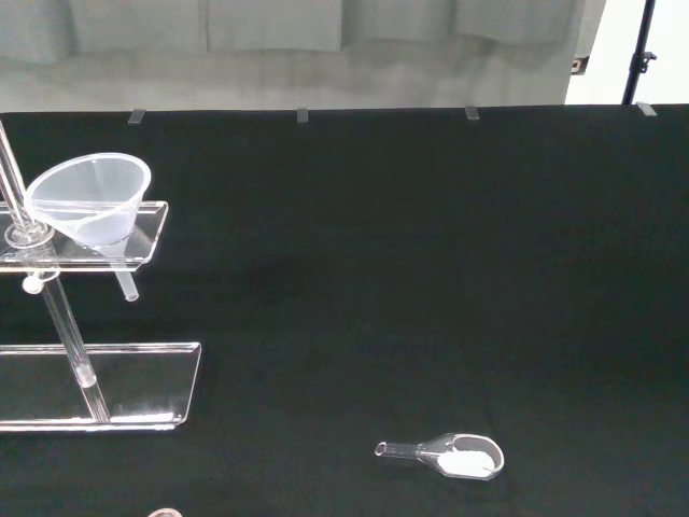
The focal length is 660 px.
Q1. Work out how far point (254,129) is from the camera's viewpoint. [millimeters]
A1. approx. 998 mm

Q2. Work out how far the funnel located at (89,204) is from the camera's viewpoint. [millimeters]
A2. approx. 519 mm

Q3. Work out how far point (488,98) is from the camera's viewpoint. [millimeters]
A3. approx. 1317 mm

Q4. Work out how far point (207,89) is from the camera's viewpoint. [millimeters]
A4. approx. 1236 mm

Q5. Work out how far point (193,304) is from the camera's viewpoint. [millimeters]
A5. approx. 707 mm

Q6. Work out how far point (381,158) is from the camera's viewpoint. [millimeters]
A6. approx. 941 mm

